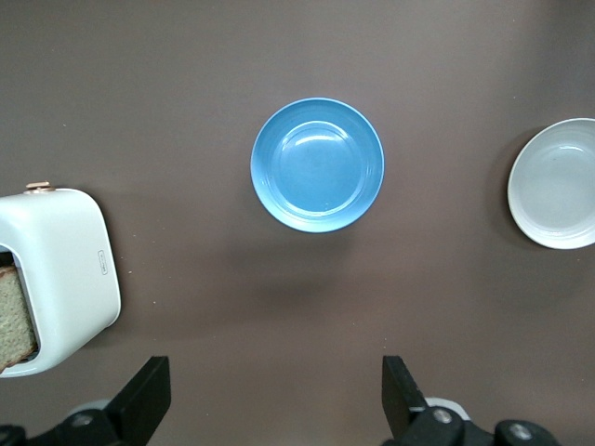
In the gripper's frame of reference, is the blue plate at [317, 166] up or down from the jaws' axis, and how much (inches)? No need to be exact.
up by 5
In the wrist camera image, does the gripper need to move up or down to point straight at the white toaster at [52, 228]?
up
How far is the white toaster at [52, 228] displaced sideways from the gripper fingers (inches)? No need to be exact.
left by 12
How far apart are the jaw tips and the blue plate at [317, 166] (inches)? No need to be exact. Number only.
17
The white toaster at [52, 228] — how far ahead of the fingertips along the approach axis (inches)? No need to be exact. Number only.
12
